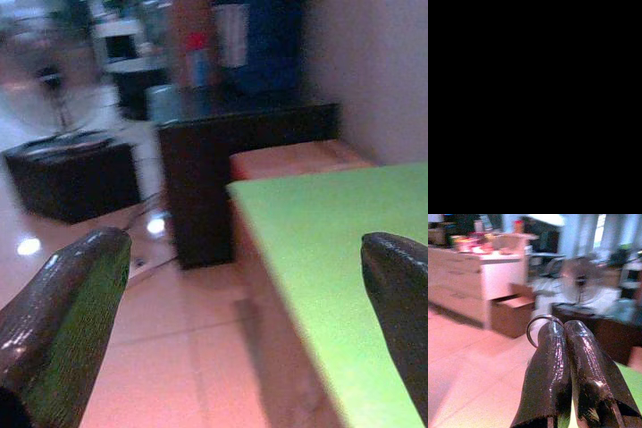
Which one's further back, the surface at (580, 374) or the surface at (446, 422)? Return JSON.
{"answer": "surface at (446, 422)"}
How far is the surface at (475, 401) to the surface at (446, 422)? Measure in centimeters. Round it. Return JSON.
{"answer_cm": 15}
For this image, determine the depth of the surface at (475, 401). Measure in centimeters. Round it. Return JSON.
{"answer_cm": 104}
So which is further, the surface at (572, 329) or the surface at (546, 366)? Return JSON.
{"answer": "surface at (572, 329)"}
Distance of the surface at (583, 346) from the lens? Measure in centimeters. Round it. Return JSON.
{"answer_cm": 7}
